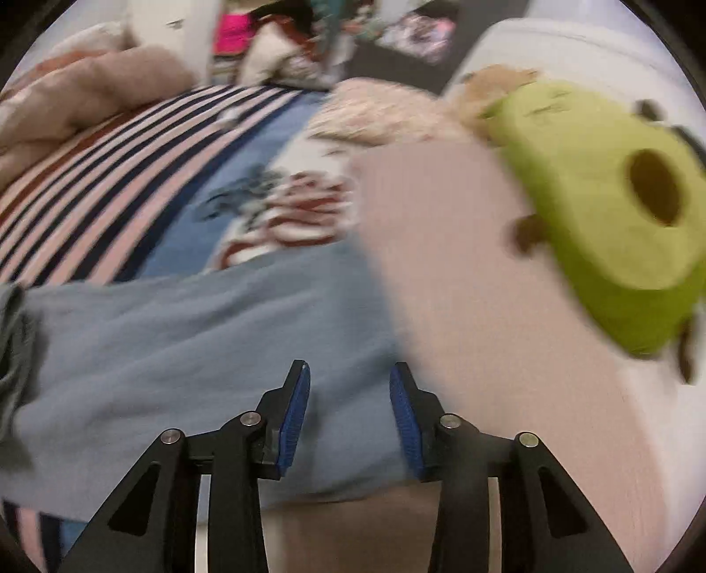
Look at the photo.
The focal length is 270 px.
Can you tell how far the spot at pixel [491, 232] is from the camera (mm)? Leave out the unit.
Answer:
213
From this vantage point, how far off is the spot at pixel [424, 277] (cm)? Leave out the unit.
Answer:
17.8
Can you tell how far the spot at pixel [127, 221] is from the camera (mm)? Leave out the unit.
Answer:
228
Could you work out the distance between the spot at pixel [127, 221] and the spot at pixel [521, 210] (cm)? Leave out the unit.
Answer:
44.0
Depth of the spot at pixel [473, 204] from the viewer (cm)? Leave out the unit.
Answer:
23.2
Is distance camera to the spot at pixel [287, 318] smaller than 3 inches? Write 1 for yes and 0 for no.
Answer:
0
